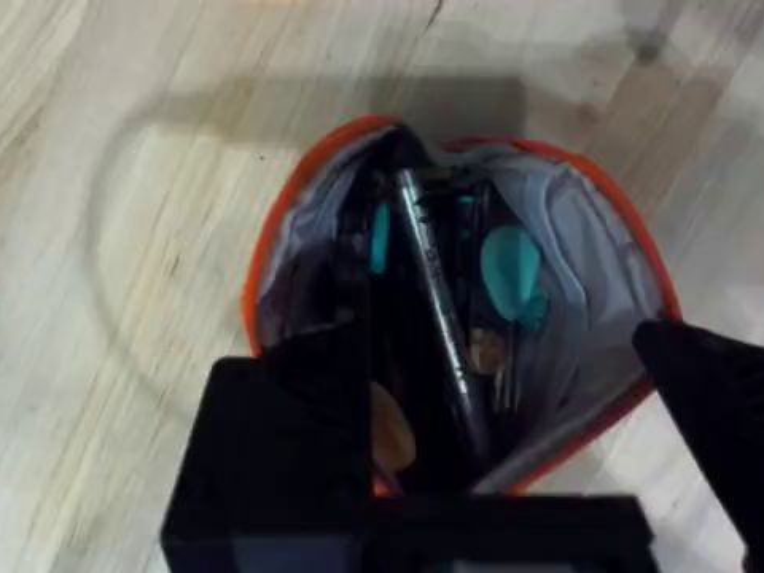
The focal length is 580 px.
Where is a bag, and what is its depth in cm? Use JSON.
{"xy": [325, 271], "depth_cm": 24.7}
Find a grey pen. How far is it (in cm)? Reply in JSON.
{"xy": [467, 395], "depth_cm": 24.4}
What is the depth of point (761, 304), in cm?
29.0
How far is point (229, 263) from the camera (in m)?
0.277
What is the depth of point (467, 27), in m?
0.262
